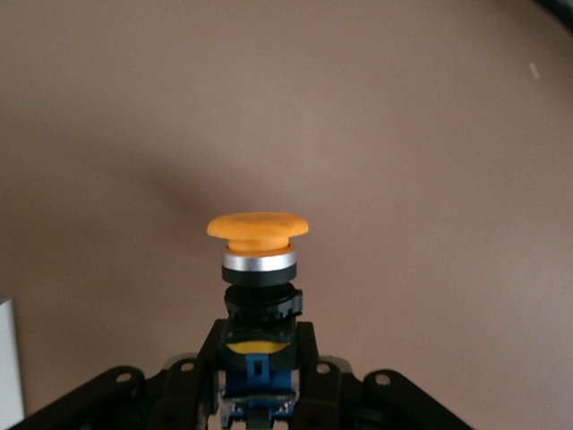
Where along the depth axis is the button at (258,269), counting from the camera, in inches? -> About 5.2 inches from the camera.
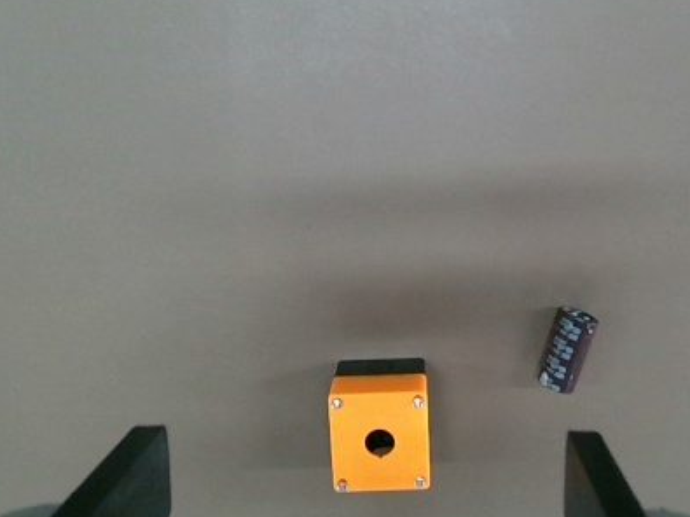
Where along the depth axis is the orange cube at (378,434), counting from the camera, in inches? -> About 20.4 inches from the camera.
